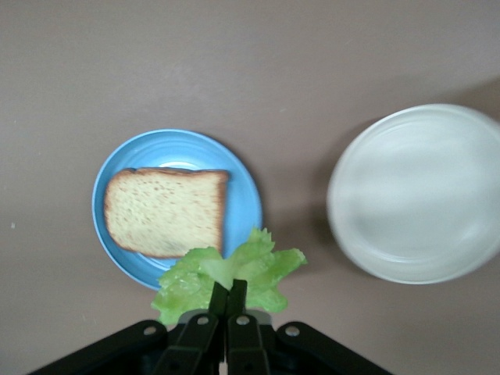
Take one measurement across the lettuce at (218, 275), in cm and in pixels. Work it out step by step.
Physical span ≈ 8.5 cm
Edge pixels: (160, 282), (299, 266)
Span in the image = √((299 − 160)² + (282 − 266)²) = 140 px
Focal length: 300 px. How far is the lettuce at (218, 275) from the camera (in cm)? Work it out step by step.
Distance = focal length × physical span ÷ span in the image = 300 × 8.5 ÷ 140 = 18.2 cm
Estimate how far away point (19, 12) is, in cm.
34.9
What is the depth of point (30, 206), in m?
0.397
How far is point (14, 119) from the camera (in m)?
0.375
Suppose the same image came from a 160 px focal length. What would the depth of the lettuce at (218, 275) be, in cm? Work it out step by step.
Distance = focal length × physical span ÷ span in the image = 160 × 8.5 ÷ 140 = 9.7 cm
